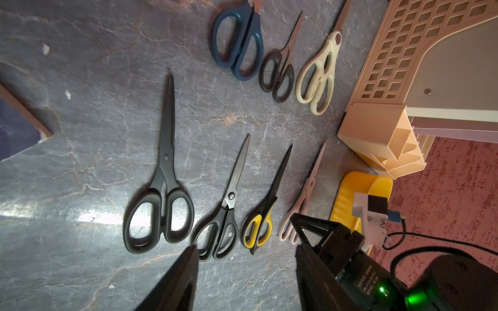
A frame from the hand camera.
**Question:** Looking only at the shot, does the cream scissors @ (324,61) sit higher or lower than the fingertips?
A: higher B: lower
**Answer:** A

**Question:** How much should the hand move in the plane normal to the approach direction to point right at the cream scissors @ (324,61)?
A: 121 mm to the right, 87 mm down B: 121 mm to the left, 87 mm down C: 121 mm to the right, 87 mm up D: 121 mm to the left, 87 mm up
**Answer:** C

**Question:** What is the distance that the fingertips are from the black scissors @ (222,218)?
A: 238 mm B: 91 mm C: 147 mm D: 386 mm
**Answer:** C

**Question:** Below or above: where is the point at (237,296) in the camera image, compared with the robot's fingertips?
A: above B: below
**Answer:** B

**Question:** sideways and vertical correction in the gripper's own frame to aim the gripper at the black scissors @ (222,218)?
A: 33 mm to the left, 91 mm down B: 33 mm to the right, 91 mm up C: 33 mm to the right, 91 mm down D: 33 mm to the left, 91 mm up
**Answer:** A

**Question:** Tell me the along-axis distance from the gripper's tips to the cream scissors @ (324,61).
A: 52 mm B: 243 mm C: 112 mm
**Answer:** B

